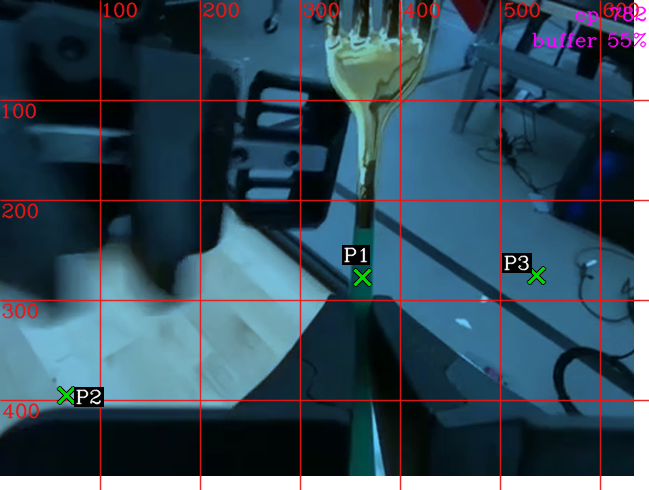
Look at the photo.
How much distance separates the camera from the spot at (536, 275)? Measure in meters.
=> From the viewpoint of this photo, the spot at (536, 275) is 1.96 m away.
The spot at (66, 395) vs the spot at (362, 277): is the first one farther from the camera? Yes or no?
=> yes
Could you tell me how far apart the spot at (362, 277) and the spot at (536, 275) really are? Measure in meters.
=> The real-world distance between the spot at (362, 277) and the spot at (536, 275) is approximately 2.08 m.
